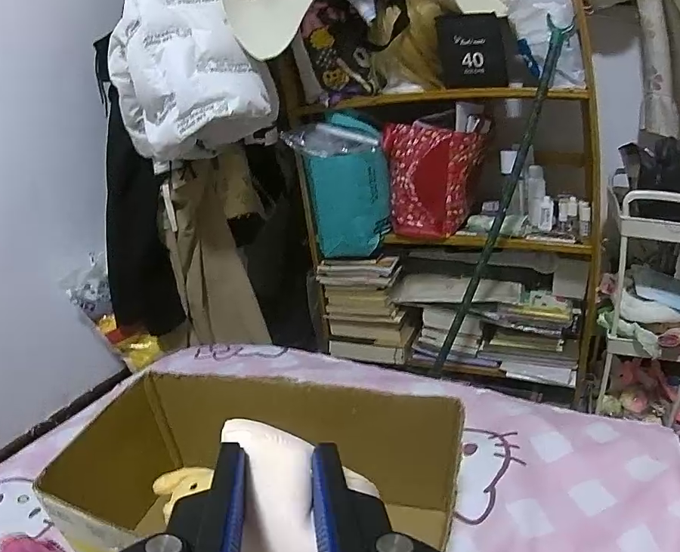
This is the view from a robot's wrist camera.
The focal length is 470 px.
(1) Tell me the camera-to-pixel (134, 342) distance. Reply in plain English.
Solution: Along the camera's viewing axis, pixel (134, 342) is 1166 mm out.
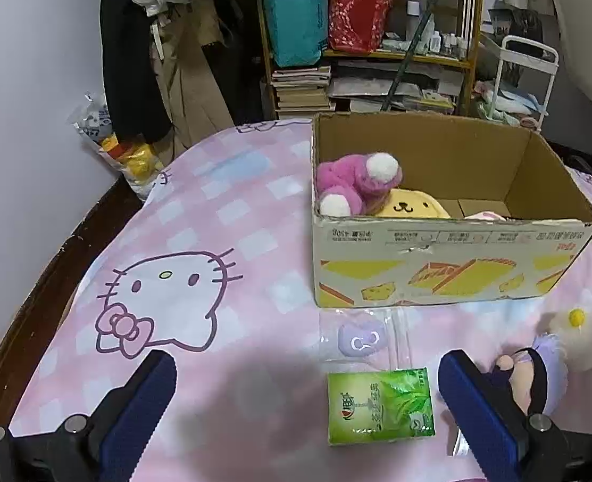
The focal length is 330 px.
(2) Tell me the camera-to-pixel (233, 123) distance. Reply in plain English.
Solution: Along the camera's viewing axis, pixel (233, 123) is 1088 mm out.
